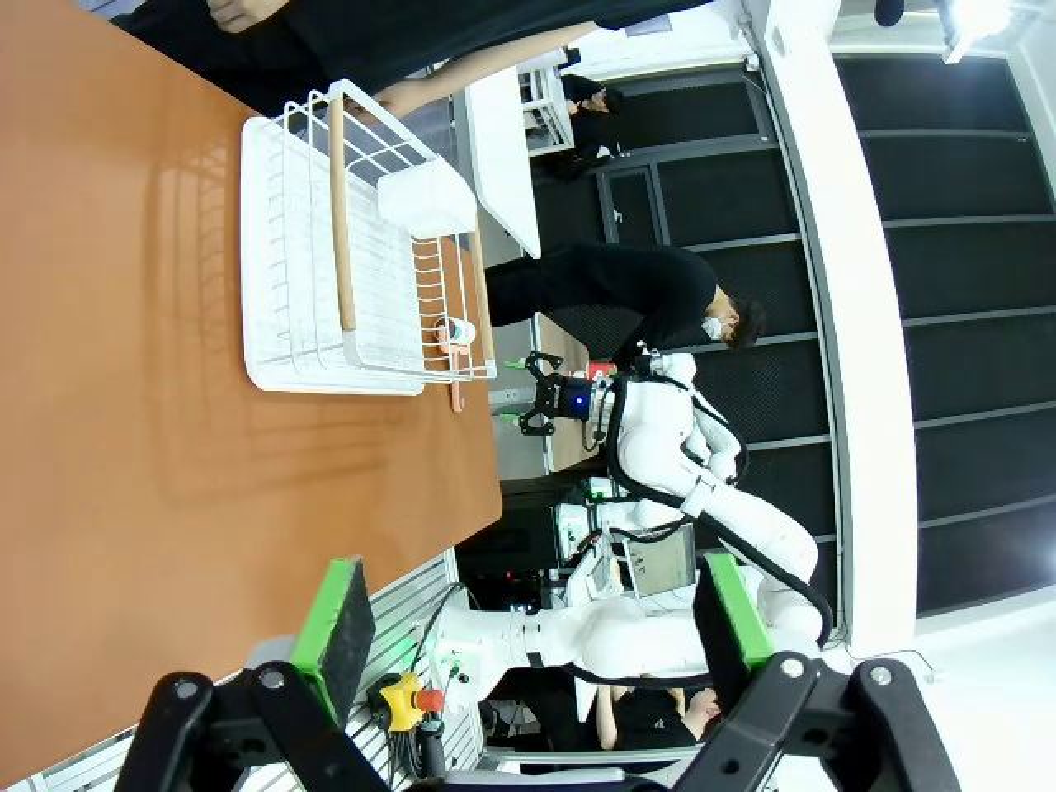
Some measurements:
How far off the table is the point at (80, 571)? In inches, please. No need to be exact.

Its height is 0 inches.

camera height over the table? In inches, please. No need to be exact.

It's 16 inches up.

